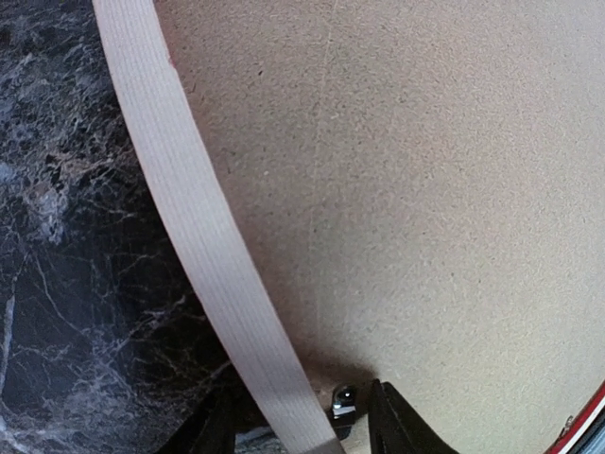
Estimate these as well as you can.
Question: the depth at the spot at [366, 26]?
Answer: 4 in

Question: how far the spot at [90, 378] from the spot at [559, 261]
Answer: 8 in

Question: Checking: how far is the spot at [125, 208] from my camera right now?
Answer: 3 in

